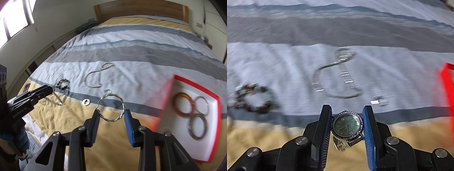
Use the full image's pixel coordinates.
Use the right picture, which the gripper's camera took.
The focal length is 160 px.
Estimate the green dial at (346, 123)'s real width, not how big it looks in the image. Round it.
2cm.
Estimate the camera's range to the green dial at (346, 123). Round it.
10cm.
